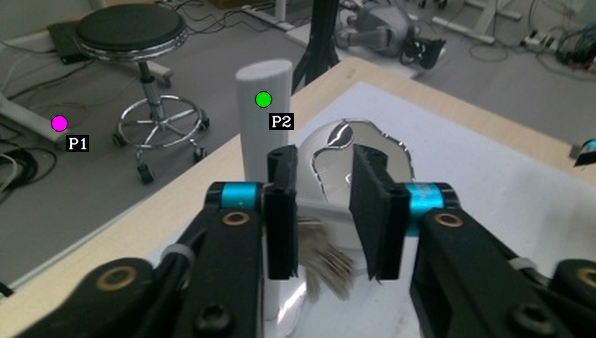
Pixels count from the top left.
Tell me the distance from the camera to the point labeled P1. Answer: Its depth is about 136.8 centimeters.
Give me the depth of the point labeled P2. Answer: About 10.8 centimeters.
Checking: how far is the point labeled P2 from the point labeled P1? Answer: ~166.1 centimeters
